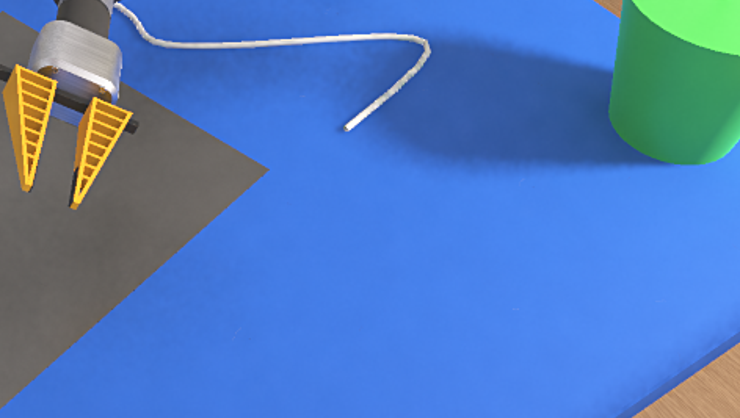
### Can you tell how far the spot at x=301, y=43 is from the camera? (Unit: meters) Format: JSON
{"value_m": 0.868}

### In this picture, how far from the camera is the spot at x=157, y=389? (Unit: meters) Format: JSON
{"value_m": 0.622}

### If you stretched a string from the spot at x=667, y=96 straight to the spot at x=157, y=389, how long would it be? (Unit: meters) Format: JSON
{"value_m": 0.439}

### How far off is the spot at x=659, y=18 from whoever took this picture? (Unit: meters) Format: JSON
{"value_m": 0.716}

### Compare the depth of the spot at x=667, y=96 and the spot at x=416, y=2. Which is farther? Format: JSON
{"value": "spot at x=416, y=2"}

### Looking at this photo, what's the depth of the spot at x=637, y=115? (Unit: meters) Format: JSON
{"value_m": 0.788}

